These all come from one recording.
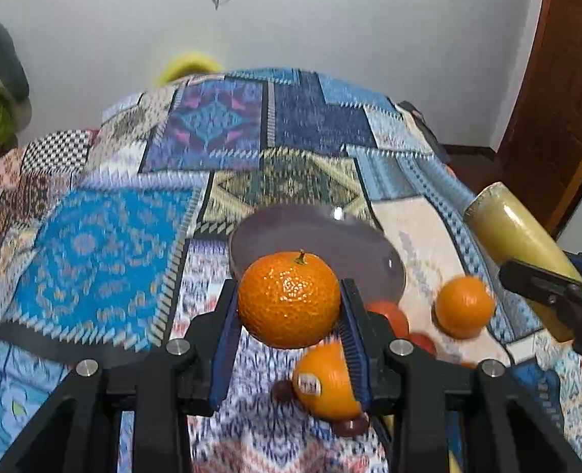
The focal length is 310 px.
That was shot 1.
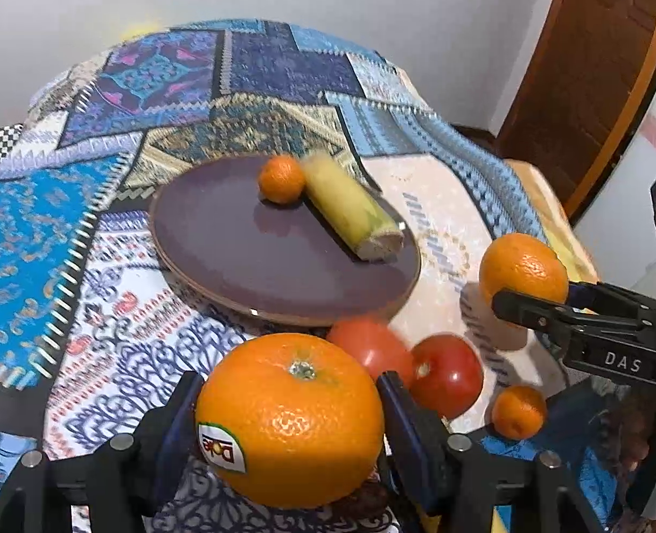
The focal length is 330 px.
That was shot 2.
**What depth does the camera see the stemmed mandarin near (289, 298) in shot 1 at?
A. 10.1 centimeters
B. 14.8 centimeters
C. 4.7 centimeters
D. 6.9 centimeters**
A.

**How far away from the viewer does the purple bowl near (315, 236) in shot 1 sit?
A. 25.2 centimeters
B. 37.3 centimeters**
B.

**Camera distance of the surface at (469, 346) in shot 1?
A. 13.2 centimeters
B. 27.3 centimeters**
B.

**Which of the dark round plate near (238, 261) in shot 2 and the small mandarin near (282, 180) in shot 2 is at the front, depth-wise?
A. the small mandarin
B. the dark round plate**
B.

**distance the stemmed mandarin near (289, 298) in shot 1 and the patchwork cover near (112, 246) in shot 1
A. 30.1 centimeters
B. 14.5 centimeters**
A.

